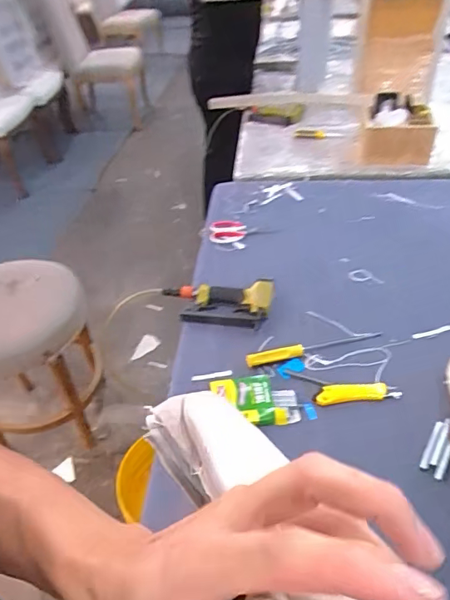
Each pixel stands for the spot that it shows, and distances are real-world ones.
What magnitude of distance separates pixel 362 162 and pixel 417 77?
85.7cm

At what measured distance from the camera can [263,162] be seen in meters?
1.793

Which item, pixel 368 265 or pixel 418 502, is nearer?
pixel 418 502

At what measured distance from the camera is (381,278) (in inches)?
45.98

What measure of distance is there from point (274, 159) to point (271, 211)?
0.424 meters

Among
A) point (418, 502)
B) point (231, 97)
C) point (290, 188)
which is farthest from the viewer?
point (231, 97)

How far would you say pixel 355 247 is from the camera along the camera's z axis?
4.140ft

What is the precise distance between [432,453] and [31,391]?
159.9 centimetres

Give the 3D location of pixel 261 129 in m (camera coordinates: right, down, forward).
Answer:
(0.140, -0.652, 1.874)

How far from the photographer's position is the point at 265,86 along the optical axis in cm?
226.8

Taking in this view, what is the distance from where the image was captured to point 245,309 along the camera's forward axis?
107.1cm

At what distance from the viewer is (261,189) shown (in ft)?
5.110

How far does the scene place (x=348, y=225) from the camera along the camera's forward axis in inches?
53.40

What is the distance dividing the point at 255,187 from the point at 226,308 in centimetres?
62.0

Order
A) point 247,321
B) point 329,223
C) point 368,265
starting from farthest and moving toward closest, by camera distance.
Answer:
point 329,223 > point 368,265 > point 247,321

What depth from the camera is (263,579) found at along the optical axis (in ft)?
0.541

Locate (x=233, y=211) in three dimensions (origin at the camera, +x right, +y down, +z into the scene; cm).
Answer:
(2.5, -26.8, 148.6)

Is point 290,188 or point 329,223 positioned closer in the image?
point 329,223

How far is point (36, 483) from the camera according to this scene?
33.9 centimetres

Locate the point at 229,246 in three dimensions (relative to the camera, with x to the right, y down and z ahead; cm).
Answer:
(1.4, -14.6, 133.9)

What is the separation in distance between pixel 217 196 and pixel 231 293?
0.588 metres

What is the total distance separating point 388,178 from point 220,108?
80.8 cm
